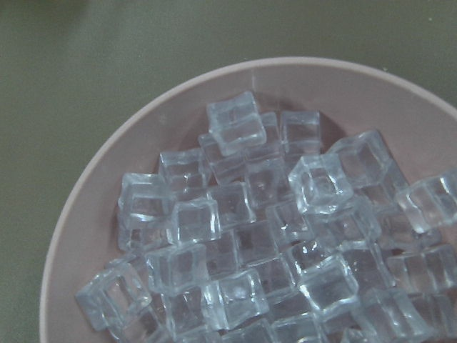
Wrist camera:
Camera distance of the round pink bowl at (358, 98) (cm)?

14.8 cm

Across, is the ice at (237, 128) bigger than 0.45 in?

yes

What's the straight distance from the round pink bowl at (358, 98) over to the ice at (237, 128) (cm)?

5.6 cm

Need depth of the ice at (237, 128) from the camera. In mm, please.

162 mm

